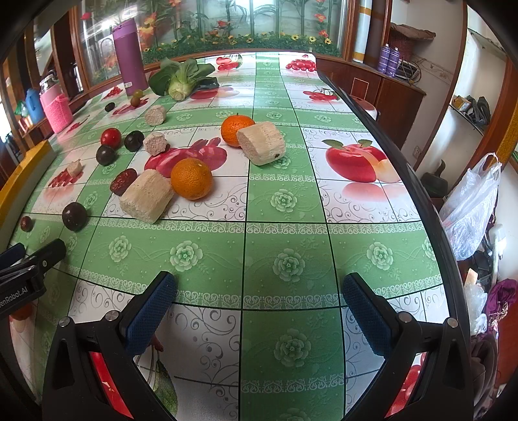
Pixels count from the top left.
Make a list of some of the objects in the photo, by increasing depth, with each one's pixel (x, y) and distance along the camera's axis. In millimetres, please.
beige yam chunk: [145, 200]; 122 mm
orange fruit: [191, 178]; 132 mm
beige yam chunk: [262, 143]; 150 mm
dark purple round fruit: [106, 155]; 172 mm
orange fruit: [230, 127]; 175 mm
beige yam chunk: [155, 143]; 178 mm
red cherry tomato: [111, 137]; 185 mm
dark purple round fruit: [133, 141]; 185 mm
beige yam chunk: [155, 115]; 219 mm

